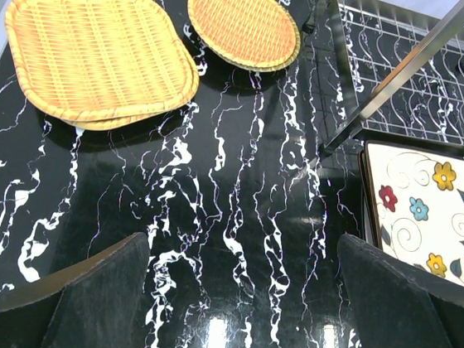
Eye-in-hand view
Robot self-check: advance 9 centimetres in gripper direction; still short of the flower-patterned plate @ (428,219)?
Yes.
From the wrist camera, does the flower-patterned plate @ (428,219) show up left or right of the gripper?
Right.
